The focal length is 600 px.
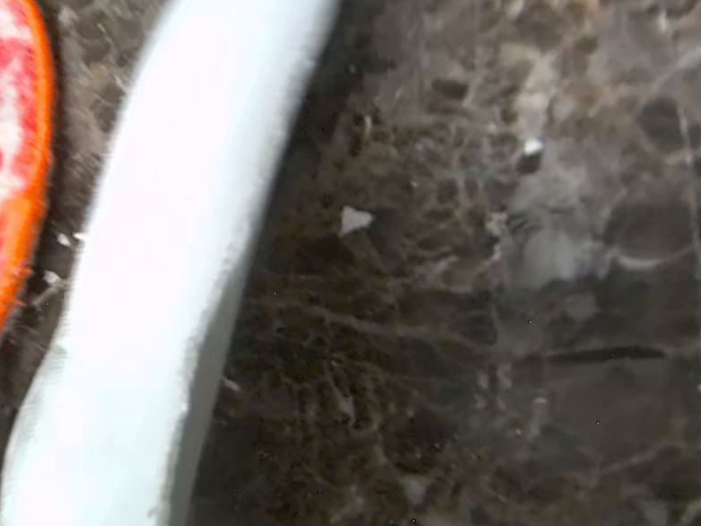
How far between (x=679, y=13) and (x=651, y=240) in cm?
3.9

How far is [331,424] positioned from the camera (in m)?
0.149

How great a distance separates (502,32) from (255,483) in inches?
4.42

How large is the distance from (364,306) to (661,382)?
54 millimetres

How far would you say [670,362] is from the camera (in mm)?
128

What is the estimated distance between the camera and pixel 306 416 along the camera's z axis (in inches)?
5.95

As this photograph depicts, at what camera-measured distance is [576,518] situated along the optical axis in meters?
0.131

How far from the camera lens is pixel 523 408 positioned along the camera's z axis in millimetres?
135

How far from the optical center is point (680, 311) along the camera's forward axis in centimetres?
12.8

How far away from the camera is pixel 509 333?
5.41 inches

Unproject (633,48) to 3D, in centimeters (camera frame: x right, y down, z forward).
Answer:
(5.0, -3.8, 13.5)

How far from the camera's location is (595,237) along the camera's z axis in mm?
134

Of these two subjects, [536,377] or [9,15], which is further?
[9,15]

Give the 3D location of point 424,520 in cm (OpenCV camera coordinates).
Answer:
(1.4, 5.1, 14.0)

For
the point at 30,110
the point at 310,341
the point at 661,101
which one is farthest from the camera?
the point at 30,110

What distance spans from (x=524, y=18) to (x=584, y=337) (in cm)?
6.1

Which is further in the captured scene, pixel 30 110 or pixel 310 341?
pixel 30 110

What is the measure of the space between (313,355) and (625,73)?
0.082 meters

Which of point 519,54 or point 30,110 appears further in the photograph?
point 30,110

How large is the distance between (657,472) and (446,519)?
0.123 feet

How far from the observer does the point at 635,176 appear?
0.132 meters

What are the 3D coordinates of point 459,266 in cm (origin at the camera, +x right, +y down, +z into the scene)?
(2.1, 0.1, 14.2)

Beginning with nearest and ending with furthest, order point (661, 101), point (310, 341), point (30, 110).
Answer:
point (661, 101), point (310, 341), point (30, 110)
